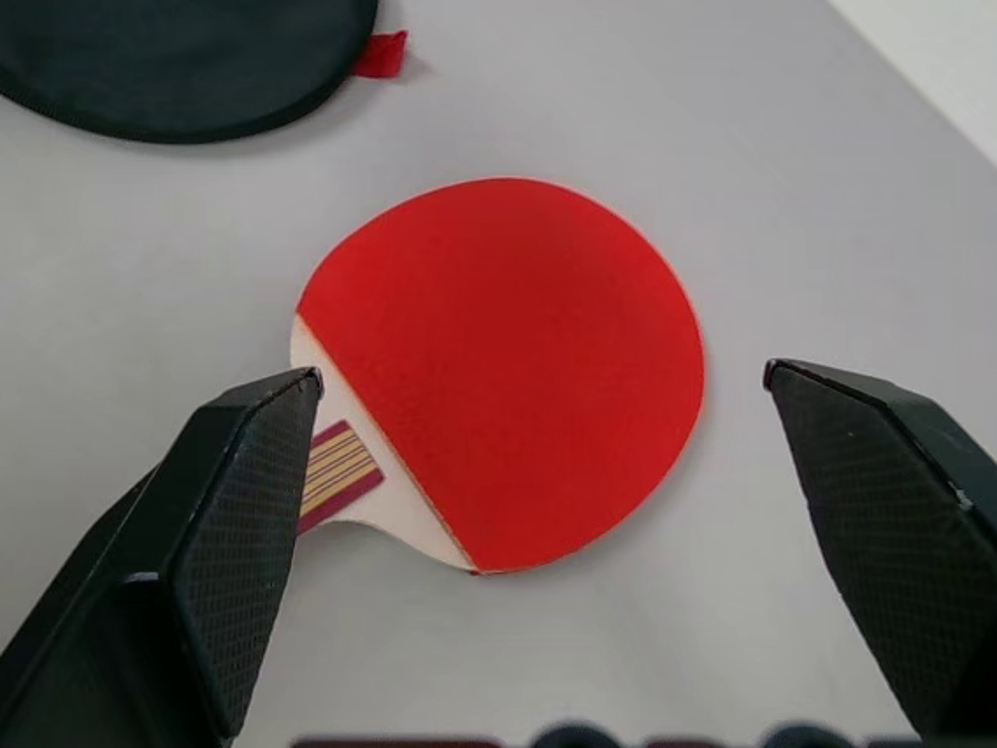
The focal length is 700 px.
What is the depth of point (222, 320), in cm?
26.1
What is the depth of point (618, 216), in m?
0.311
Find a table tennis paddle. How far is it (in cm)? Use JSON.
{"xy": [501, 336], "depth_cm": 27.2}
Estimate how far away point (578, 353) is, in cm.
27.8
